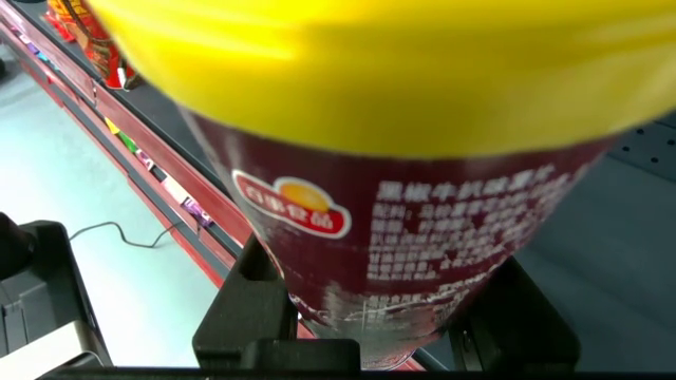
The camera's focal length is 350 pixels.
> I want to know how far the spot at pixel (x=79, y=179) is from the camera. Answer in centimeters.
168.6
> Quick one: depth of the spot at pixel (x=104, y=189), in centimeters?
162.9
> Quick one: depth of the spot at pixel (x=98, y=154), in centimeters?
176.7
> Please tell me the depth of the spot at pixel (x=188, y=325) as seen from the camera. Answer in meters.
1.216
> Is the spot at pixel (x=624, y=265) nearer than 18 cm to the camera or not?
no
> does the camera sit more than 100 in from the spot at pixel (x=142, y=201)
no
